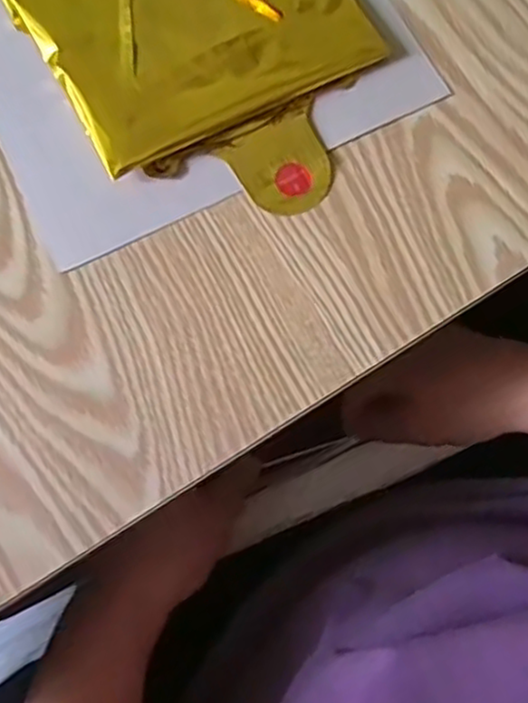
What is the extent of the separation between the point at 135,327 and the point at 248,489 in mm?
154

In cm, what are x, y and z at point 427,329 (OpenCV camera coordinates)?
(6.9, -0.9, 29.7)

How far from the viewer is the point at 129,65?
31.4 centimetres

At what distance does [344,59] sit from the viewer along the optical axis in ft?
1.039

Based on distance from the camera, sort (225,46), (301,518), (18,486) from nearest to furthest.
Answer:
(18,486)
(225,46)
(301,518)

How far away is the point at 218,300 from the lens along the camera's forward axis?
0.988 ft

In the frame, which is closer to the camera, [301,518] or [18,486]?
[18,486]

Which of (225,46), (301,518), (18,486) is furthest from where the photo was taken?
(301,518)

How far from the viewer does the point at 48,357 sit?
0.979 ft

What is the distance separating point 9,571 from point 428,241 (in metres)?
0.214

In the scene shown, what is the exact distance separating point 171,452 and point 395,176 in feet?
0.503

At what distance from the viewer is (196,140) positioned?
316 millimetres

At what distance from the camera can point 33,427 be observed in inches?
11.47

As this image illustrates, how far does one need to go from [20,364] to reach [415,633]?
208mm

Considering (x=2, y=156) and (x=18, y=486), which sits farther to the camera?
(x=2, y=156)

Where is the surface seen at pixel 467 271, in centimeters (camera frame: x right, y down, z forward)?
(8.7, -3.4, 30.2)

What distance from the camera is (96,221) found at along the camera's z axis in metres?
0.309

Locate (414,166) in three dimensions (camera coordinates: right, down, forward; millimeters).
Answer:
(67, -83, 313)

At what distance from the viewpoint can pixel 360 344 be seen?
295 millimetres

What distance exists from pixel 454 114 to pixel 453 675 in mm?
240

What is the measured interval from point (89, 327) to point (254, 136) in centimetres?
11.2

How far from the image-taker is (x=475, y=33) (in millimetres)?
328

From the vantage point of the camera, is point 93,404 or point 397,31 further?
point 397,31
